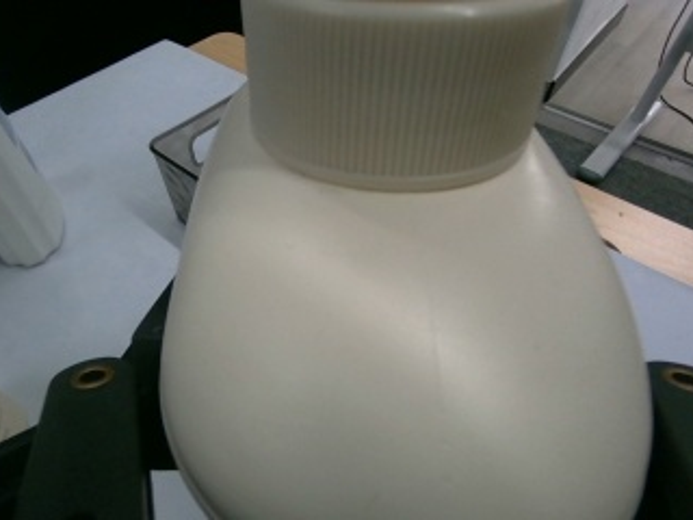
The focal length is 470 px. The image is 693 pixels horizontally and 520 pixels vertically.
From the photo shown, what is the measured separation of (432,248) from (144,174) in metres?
0.417

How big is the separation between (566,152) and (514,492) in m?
1.620

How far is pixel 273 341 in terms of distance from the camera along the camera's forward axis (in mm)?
62

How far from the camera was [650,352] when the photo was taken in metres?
0.331

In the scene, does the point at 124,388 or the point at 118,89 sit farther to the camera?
the point at 118,89

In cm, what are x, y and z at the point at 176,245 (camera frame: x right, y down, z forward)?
(-13.8, -1.1, 37.3)

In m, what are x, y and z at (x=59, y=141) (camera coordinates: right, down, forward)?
(-0.289, -0.119, 0.452)

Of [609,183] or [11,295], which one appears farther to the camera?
[609,183]

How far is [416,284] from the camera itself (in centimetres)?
6.4

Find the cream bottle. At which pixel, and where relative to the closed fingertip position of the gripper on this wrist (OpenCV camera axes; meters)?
(408, 326), offset (0.007, 0.002, -0.052)

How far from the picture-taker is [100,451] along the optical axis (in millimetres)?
62

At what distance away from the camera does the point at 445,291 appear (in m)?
0.064

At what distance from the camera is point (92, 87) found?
51.5 cm

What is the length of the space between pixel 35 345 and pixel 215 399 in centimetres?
32.2

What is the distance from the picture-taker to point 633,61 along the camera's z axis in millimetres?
1836

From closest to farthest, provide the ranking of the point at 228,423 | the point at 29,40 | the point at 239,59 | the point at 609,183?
the point at 228,423, the point at 239,59, the point at 29,40, the point at 609,183

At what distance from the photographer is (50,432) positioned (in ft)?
0.213

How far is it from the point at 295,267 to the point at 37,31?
146.6cm
